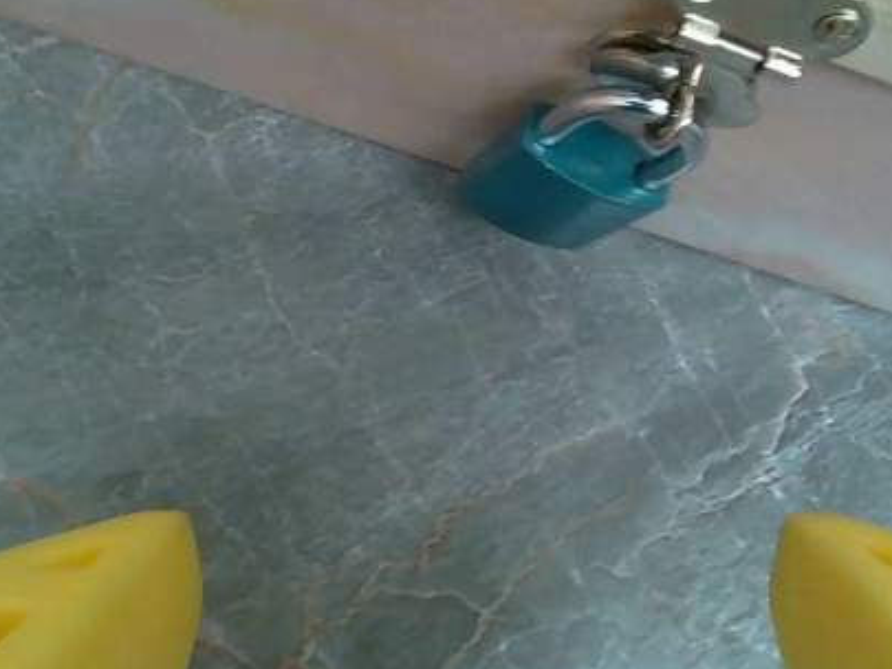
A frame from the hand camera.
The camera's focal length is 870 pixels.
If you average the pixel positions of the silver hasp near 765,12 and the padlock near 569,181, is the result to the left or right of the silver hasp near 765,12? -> Left.
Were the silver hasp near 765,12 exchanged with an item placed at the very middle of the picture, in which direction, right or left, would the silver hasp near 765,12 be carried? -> Left.
